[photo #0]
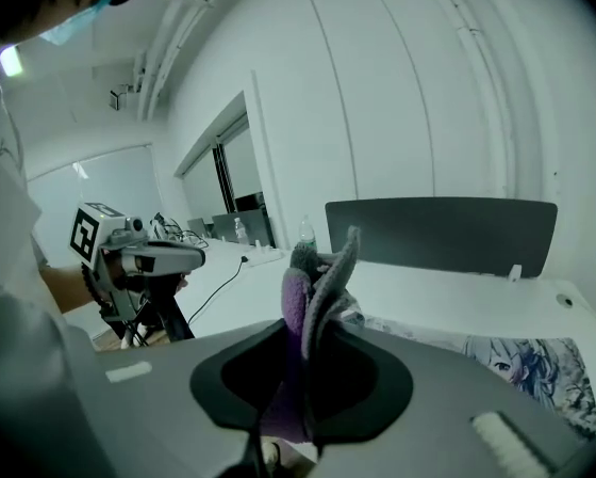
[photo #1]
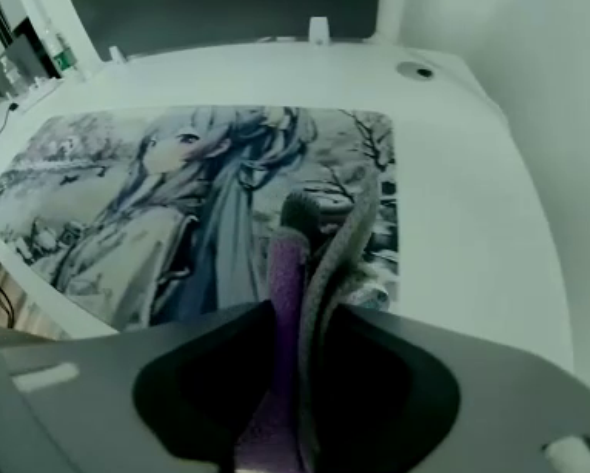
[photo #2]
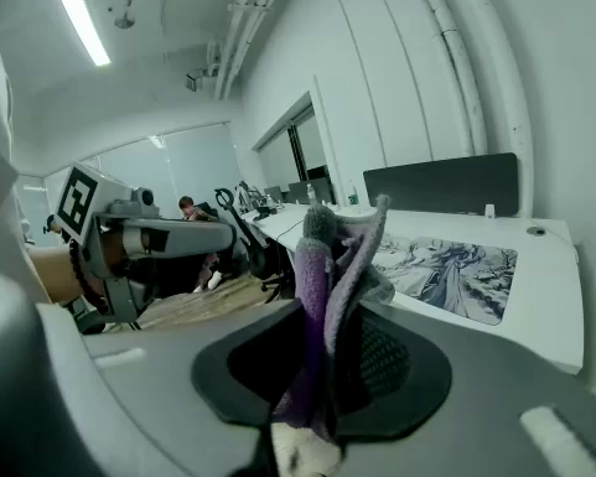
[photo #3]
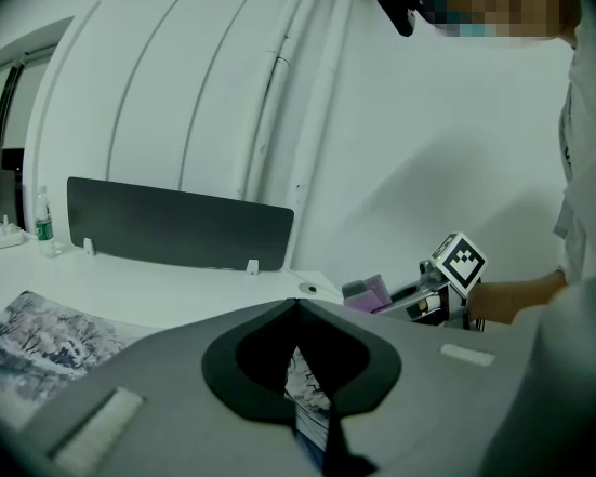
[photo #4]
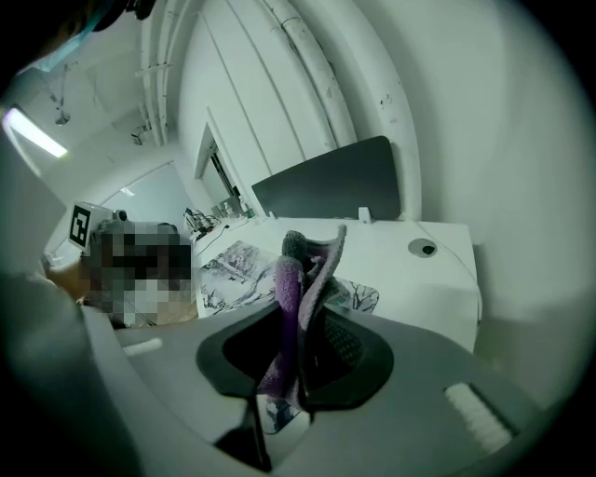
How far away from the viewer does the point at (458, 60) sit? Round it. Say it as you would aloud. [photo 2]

Thirty-six centimetres.

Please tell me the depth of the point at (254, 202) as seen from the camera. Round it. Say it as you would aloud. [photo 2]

Two hundred forty-five centimetres.

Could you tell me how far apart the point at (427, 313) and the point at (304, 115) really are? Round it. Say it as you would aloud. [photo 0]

Eighty-eight centimetres.

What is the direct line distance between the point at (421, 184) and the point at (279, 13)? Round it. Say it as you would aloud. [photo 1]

Forty-four centimetres.

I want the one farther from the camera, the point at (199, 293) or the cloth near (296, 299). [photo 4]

The point at (199, 293).

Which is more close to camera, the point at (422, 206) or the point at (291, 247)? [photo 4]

The point at (291, 247).

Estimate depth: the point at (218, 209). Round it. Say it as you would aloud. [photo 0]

One hundred seventy-seven centimetres.

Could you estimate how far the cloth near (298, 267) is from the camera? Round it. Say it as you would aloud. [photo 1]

Eleven centimetres.

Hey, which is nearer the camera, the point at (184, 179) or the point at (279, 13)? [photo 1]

The point at (184, 179).

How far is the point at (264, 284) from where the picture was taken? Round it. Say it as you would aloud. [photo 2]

Two hundred five centimetres.

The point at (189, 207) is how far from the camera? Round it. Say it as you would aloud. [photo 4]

Two hundred fifty-eight centimetres.

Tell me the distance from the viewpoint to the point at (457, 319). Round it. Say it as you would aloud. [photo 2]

Twenty-eight centimetres.

